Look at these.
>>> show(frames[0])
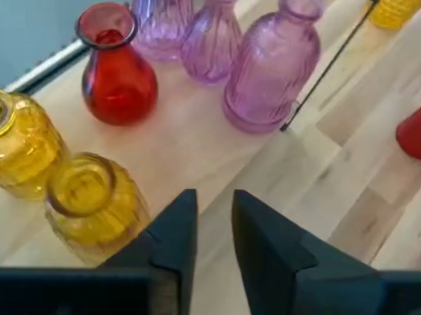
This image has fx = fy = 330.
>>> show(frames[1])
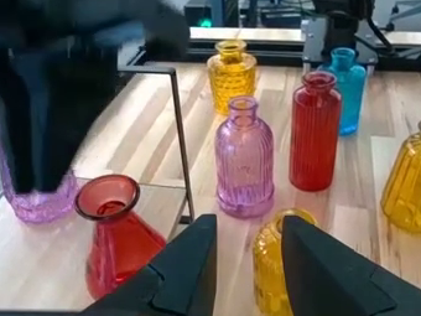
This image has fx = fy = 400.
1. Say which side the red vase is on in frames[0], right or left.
left
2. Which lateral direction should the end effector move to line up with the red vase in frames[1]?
right
